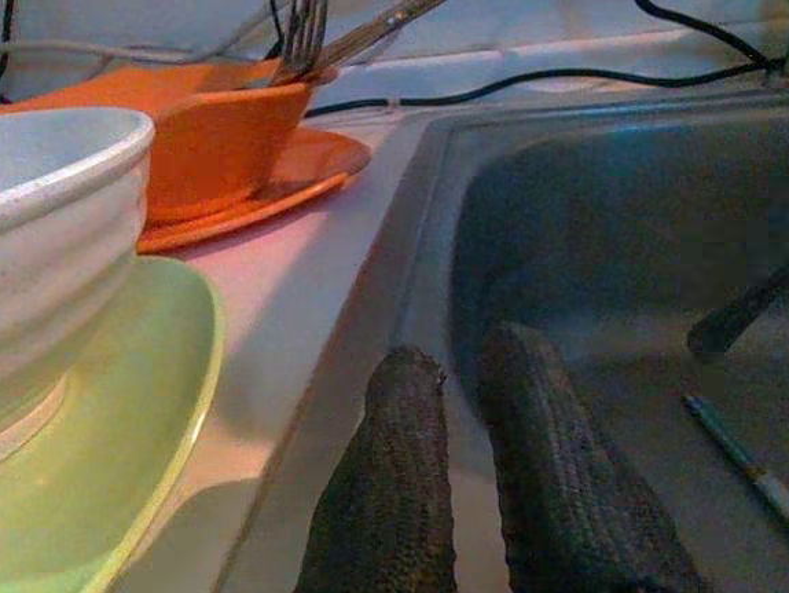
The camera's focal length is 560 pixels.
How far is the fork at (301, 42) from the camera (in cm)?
22.1
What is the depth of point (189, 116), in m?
0.21
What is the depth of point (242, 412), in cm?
15.7
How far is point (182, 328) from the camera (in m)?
0.16
